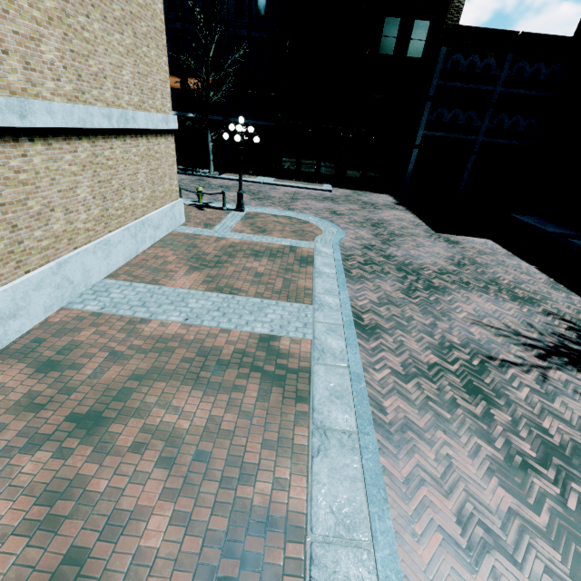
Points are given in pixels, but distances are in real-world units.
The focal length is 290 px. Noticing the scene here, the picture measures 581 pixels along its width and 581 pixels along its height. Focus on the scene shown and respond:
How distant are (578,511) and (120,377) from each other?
6.26 meters

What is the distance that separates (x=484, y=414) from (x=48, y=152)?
8650 millimetres

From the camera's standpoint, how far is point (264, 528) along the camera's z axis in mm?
2938

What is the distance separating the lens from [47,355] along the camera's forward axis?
464cm

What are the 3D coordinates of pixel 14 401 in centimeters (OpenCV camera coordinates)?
(-370, 149, 388)

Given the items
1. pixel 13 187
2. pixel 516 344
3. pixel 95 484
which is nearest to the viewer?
pixel 95 484

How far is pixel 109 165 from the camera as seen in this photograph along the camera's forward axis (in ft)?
22.2

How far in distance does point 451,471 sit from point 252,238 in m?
8.44

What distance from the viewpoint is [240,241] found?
9875 millimetres

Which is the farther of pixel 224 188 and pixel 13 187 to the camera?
pixel 224 188

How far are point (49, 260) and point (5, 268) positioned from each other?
823mm

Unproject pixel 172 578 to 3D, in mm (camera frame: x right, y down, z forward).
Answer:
(-1032, 2531, 2551)

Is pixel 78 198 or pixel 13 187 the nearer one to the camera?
pixel 13 187

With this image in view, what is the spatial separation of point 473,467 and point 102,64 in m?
9.86

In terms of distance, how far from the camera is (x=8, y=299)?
4.68 m

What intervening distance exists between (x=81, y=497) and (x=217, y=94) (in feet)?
69.0

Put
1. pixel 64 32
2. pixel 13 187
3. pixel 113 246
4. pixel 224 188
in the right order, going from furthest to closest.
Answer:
1. pixel 224 188
2. pixel 113 246
3. pixel 64 32
4. pixel 13 187

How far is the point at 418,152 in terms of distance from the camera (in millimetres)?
20562

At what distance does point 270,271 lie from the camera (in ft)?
26.5

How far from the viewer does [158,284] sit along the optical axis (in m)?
6.89

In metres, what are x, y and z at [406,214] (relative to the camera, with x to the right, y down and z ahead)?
(6.61, -4.33, 16.59)

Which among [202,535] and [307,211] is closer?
[202,535]

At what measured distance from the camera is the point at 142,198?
831cm
